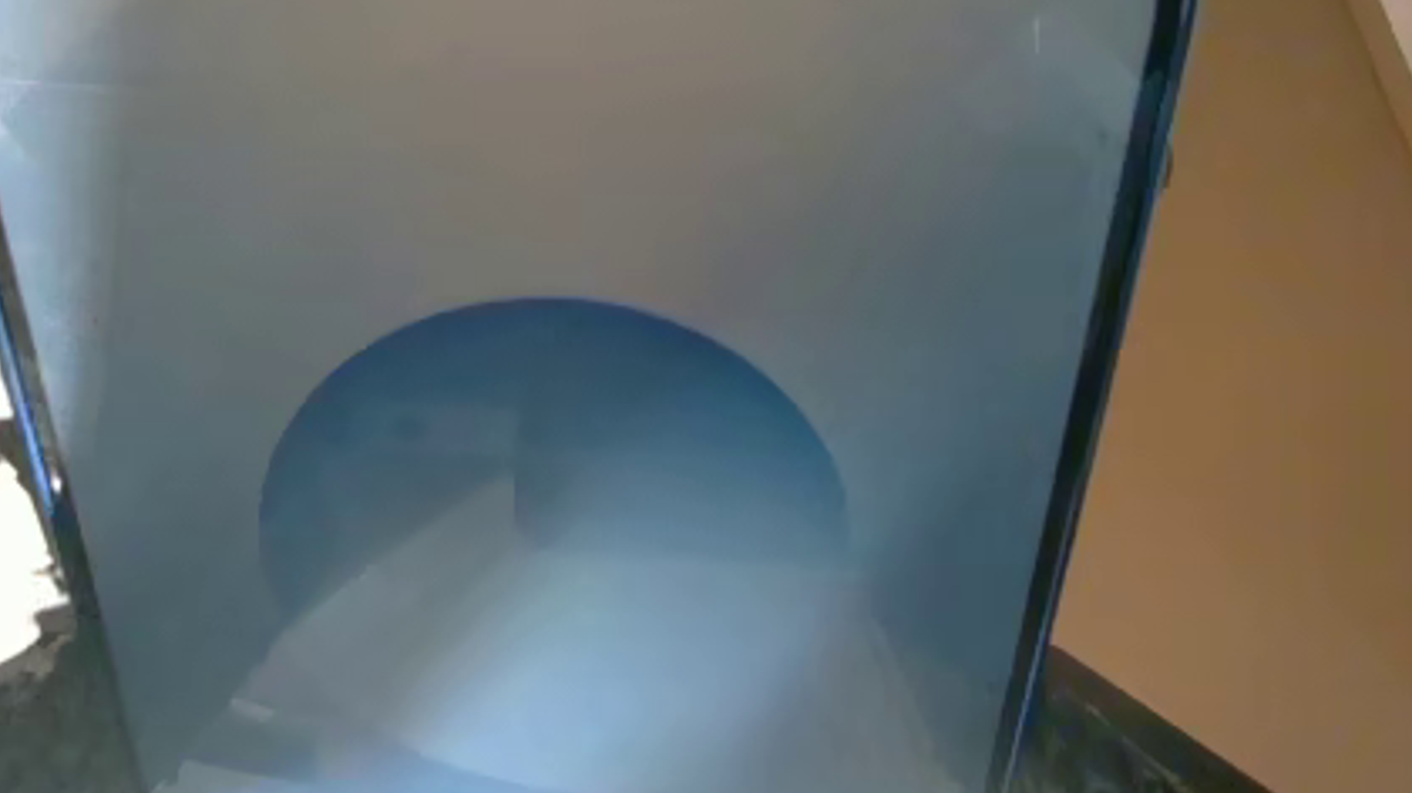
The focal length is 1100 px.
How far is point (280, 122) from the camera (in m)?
0.067
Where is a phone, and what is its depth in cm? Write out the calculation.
Position in the image: (563, 176)
Edges: (8, 376), (1107, 376)
Size in the image = 1107 - 8 = 1099 px
True size ≈ 7.4 cm
Depth = focal length · true size / size in the image = 1100 · 7.4 / 1099 = 7.4 cm
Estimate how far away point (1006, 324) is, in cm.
7.1
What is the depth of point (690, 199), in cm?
6.8
